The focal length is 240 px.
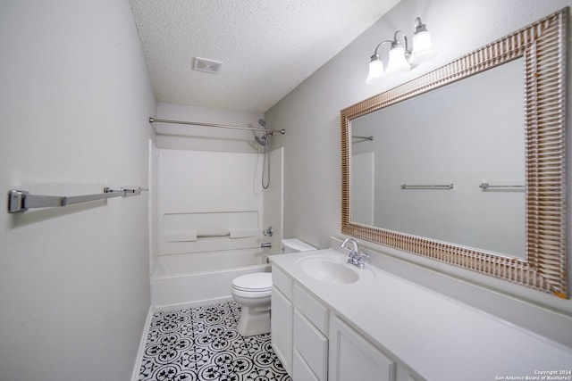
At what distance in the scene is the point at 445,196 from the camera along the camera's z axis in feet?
3.81

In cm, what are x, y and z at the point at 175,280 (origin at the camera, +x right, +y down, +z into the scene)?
(-115, 94, 245)

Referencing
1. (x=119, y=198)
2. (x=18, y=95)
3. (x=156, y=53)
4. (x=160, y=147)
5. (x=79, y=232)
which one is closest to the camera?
(x=18, y=95)

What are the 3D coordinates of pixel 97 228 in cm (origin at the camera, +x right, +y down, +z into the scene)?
(-74, 15, 93)

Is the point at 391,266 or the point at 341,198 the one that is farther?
the point at 341,198

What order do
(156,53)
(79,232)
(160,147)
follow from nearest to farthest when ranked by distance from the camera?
(79,232) < (156,53) < (160,147)

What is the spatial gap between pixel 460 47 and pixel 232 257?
10.4 feet

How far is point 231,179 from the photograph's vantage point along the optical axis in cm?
337

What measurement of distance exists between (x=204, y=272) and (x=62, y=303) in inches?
79.0

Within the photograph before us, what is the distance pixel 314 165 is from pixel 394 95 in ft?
3.18

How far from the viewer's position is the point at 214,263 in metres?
3.21

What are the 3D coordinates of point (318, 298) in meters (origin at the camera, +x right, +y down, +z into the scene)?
(0.16, 0.52, 1.13)

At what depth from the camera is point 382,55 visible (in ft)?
4.93

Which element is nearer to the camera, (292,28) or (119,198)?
(119,198)

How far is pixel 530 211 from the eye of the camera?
860mm

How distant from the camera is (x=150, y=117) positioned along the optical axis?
240cm

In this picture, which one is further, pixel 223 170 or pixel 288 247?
pixel 223 170

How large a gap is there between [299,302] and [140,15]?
6.57 ft

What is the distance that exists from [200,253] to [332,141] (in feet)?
7.70

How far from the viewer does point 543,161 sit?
32.5 inches

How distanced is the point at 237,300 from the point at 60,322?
5.00 ft

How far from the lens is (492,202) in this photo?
3.21 feet

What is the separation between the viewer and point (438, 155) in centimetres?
119
